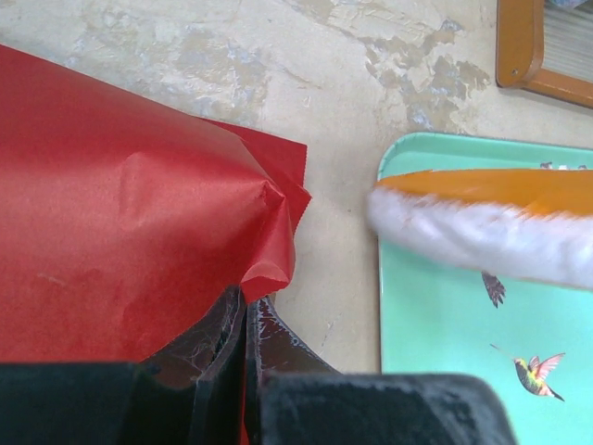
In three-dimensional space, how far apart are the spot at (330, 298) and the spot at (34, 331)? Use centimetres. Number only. 20.3
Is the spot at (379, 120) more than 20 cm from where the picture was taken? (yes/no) yes
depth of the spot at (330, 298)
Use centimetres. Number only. 30.5
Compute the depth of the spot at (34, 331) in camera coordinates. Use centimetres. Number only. 24.1
